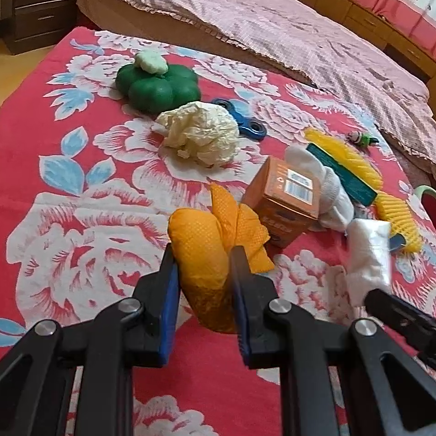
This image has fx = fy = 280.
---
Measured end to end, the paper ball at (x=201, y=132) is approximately 7.7 cm.
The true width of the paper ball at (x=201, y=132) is 5.2 cm.
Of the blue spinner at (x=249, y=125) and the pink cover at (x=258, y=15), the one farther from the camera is the pink cover.
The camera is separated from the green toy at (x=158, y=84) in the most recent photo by 26.8 cm.
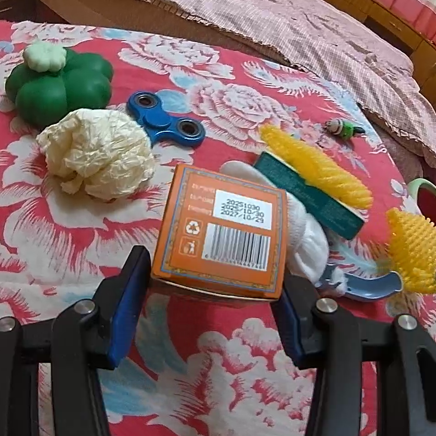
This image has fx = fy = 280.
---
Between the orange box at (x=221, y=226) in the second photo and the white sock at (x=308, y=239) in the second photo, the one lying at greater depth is the white sock.
